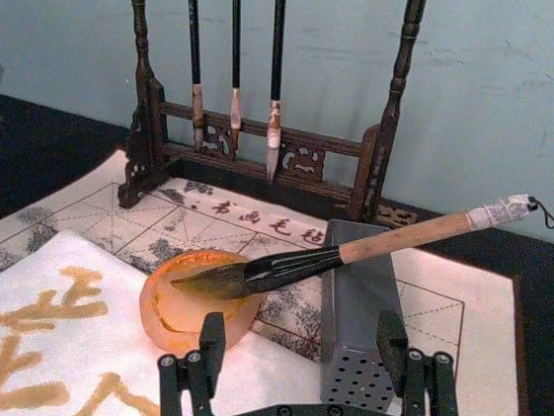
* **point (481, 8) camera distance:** 0.350 metres.
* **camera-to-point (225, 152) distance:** 0.417 metres.
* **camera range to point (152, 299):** 0.298 metres.
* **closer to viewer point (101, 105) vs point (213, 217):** Point (213, 217).
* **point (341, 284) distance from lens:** 0.255 metres.
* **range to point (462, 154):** 0.420 metres.
